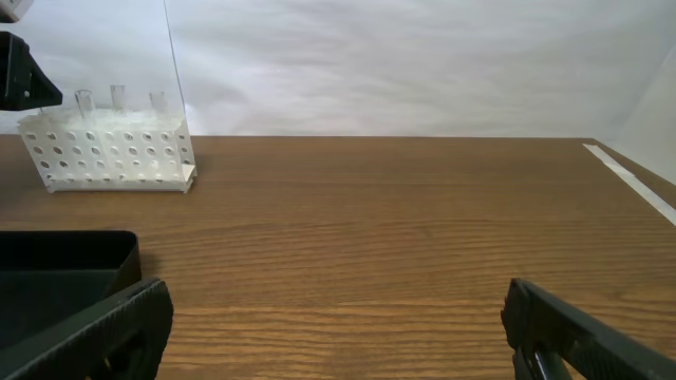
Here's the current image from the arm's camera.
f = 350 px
Query: How far should the hand move laterally to line up with the rack at pixel <111, 155>? Give it in centimetres. Answer in JSON. Positive means left.
Result: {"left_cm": 29.8}
Query: Would the tray at pixel <63, 263> remain out ahead of the end effector after it moves 20cm forward? Answer in JSON.
Result: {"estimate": false}
Query: depth of the rack at pixel <111, 155>
Give it in centimetres. Answer in JSON.
Result: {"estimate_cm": 42.1}
Query: My fingers vs the tray at pixel <63, 263>: how far apart, left to right? Give it in centimetres. Answer in JSON. Use signs: + is left.
Result: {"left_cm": 26.9}
